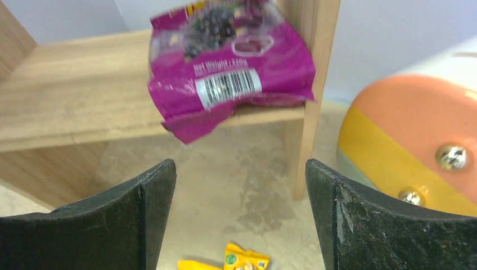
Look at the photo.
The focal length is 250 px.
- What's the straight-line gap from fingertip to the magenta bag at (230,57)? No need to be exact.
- 9 centimeters
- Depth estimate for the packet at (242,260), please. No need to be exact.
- 33 centimeters
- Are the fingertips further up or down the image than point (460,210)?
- up
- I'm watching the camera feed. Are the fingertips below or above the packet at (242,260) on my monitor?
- above
